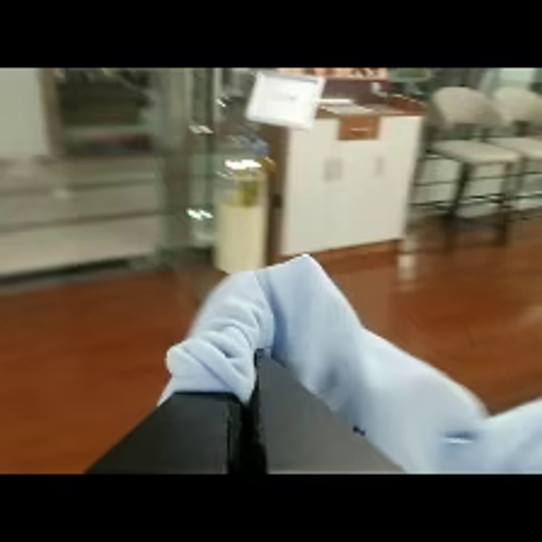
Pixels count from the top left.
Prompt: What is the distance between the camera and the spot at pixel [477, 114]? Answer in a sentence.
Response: From where the picture was taken, the spot at pixel [477, 114] is about 2.52 m away.

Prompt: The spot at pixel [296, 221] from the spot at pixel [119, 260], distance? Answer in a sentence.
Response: In the real scene, the spot at pixel [296, 221] and the spot at pixel [119, 260] are separated by 0.65 m, point to point.

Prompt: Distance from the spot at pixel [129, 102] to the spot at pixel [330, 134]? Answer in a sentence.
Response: The estimated distance from the spot at pixel [129, 102] to the spot at pixel [330, 134] is 0.73 m.

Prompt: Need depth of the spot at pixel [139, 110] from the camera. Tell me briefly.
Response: The spot at pixel [139, 110] sits 2.10 m from the camera.

